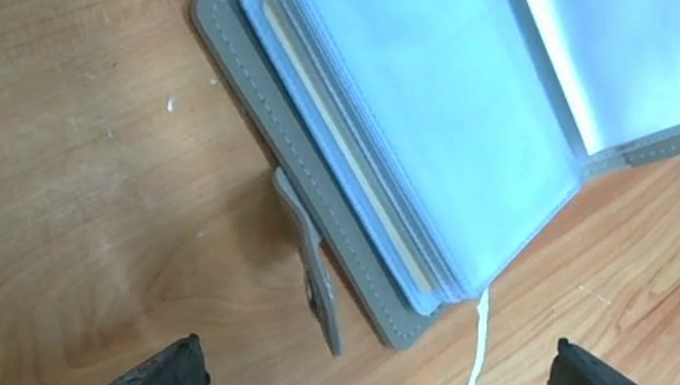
Which is further into the scene, the point at column 645, row 182 or the point at column 615, row 80? The point at column 645, row 182
How far off is the point at column 615, row 80 from the point at column 642, row 182 (meters)? 0.084 meters
Depth of the point at column 324, row 90 from the viewer (meters)? 0.172 meters
